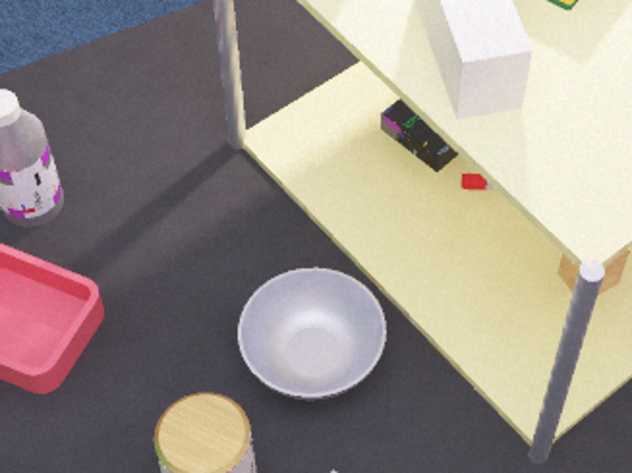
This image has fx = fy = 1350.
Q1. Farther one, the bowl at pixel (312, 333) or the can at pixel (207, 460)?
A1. the bowl

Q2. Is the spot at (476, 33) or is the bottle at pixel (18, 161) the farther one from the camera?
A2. the bottle at pixel (18, 161)

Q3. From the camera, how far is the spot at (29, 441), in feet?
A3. 3.9 ft

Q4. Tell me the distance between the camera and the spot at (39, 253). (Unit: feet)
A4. 4.2 ft

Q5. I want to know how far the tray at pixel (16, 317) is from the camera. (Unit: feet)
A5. 4.1 ft

